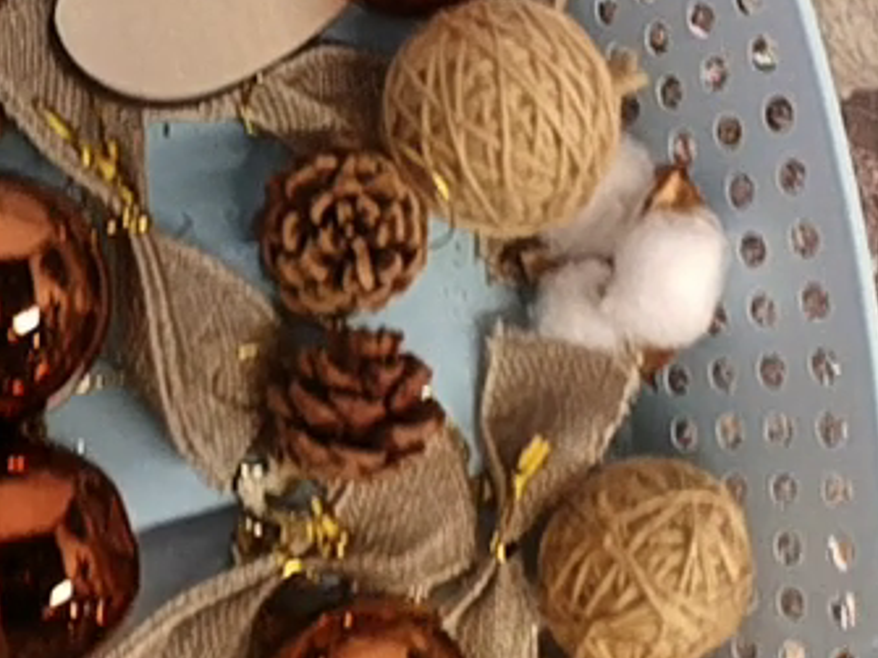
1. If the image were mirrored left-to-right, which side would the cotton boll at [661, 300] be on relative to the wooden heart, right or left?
left
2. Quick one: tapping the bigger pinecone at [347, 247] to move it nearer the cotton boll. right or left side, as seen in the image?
left
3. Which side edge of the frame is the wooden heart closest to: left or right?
left
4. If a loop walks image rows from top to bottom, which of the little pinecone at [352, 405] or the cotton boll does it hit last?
the little pinecone
